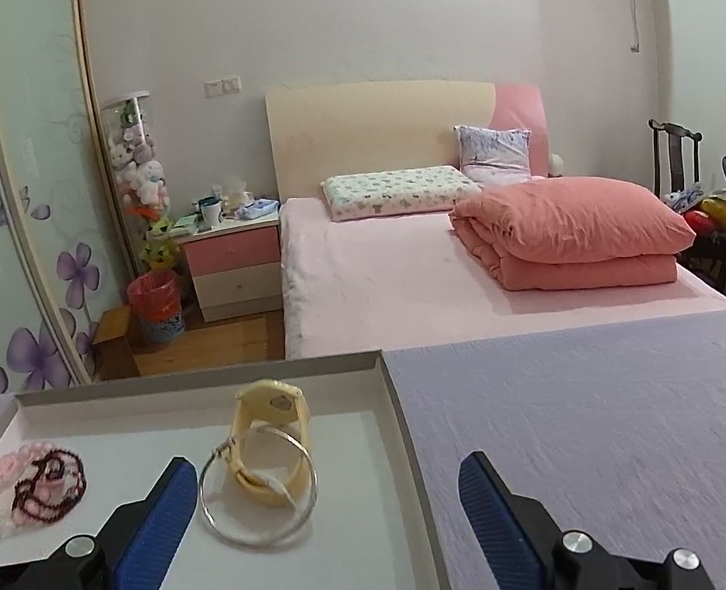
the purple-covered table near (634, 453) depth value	8.8in
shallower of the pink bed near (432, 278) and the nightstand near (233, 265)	The pink bed
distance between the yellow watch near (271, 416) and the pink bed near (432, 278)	38.6in
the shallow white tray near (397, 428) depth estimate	9.7in
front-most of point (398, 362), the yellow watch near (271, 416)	The yellow watch near (271, 416)
